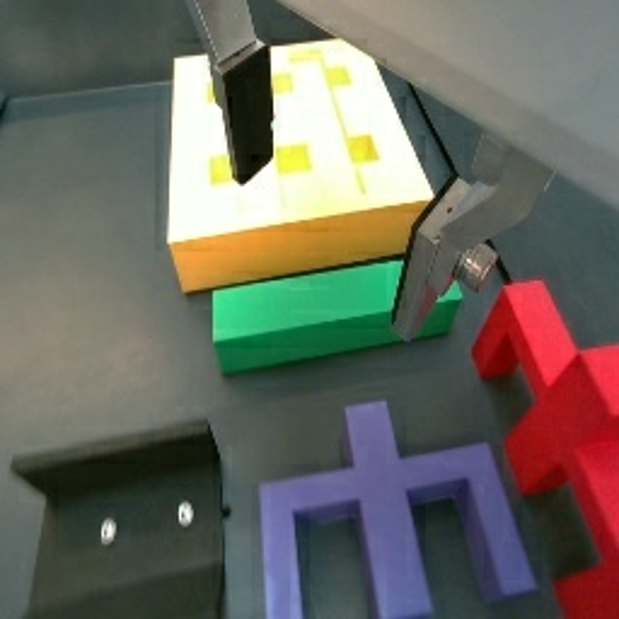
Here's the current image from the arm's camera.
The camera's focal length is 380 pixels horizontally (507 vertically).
Question: the depth at the spot at pixel [107, 194] in cm?
Answer: It's roughly 41.0 cm from the lens.

Question: Between the spot at pixel [383, 250] and the spot at pixel [100, 550], how far is it in cm?
Answer: Around 28.8 cm.

Question: Could you check which is nearer to the camera, the spot at pixel [388, 143] or the spot at pixel [438, 126]?
Answer: The spot at pixel [388, 143] is nearer.

Question: need distance the spot at pixel [513, 255] to the spot at pixel [438, 126]
[cm]
Answer: Roughly 16.5 cm in a straight line.

Question: The spot at pixel [100, 550] or the spot at pixel [383, 250]: which one is nearer the camera?
Answer: Should be the spot at pixel [100, 550].

